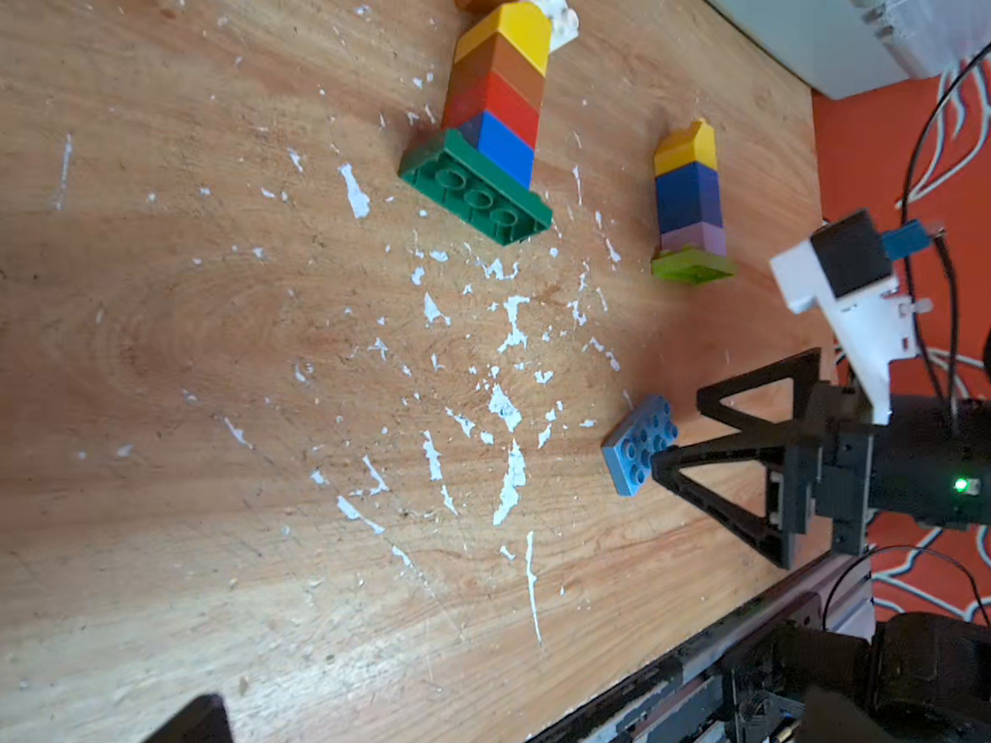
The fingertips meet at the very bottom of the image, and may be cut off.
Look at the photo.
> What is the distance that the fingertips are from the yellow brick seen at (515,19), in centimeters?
26.6
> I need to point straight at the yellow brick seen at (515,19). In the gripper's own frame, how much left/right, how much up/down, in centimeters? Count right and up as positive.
[0.3, 11.4]
